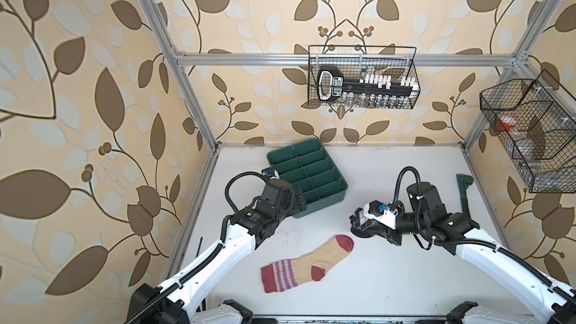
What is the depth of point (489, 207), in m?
1.073
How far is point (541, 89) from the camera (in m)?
0.800
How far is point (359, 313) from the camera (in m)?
0.786
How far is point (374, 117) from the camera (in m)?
1.140
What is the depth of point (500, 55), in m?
0.930
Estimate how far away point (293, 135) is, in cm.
121.8
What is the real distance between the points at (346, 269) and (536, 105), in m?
0.785
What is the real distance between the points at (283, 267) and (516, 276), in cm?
62.8
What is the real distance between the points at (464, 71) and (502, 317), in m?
0.814
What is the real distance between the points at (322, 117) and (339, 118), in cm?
7.5
